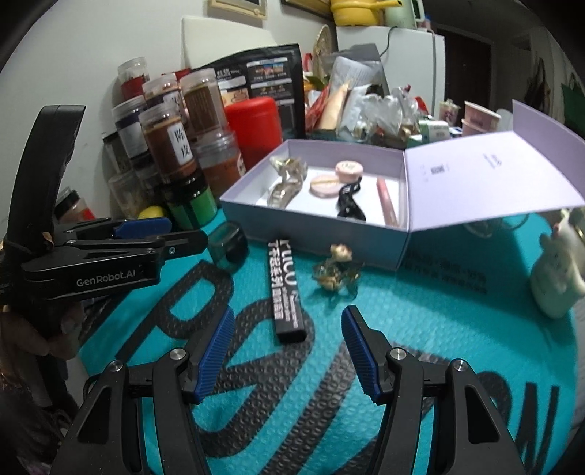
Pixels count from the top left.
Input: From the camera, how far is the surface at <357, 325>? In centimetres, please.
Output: Roughly 9.7 cm.
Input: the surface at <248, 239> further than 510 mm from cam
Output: nope
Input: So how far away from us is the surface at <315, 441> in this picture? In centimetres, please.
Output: That's 12.3 cm.
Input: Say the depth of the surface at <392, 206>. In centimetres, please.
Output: I'd say 28.7 cm.
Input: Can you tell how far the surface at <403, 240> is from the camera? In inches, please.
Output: Close to 7.9 in.
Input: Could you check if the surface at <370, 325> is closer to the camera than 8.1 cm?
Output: nope
